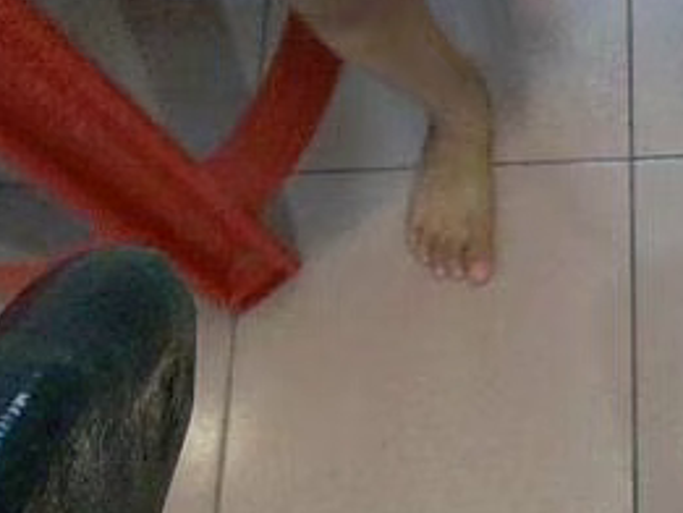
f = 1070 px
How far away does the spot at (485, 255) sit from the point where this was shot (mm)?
798 mm
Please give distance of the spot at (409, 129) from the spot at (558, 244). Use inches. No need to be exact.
6 in
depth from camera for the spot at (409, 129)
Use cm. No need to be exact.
86 cm
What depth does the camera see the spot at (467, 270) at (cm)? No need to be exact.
80 cm
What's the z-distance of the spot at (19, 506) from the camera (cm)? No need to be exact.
7 cm
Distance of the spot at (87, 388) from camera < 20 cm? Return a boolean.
true
